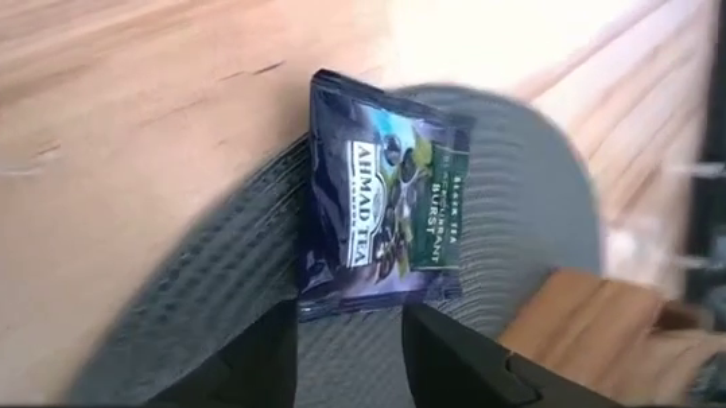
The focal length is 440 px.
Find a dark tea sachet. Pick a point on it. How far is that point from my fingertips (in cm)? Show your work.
Where the fingertips would meet: at (352, 322), depth: about 11.0 cm
Dark tea sachet: at (391, 146), depth: about 11.8 cm
Forward = object depth - fingertip depth = 11.8 - 11.0 = 0.8 cm
Right of the fingertips: about 1.1 cm
Down from the fingertips: about -4.6 cm
Straight-line distance = sqrt(forward^2 + right^2 + down^2) = sqrt(0.8^2 + 1.1^2 + (-4.6)^2) = 4.8 cm
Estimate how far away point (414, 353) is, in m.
0.095
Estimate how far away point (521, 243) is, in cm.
19.5
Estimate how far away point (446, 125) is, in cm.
13.9
